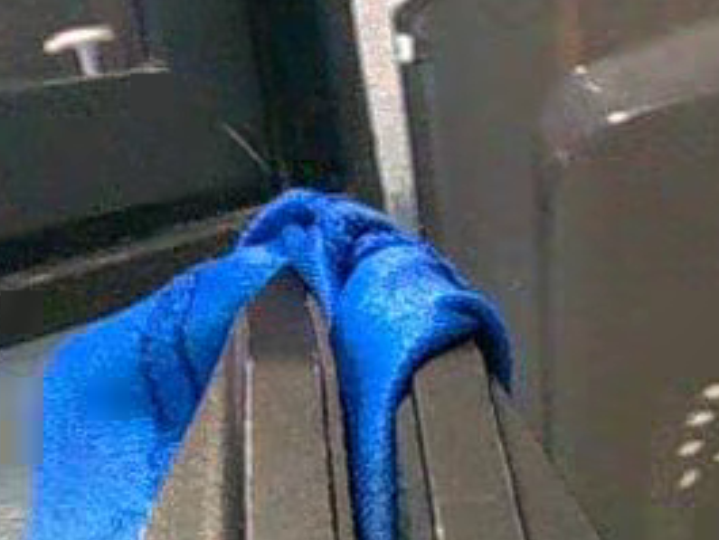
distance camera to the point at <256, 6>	67 centimetres
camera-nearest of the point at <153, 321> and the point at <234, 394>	the point at <234, 394>
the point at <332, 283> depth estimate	10 centimetres
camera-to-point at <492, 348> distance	9 centimetres
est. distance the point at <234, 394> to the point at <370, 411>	1 centimetre
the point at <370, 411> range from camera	9 centimetres
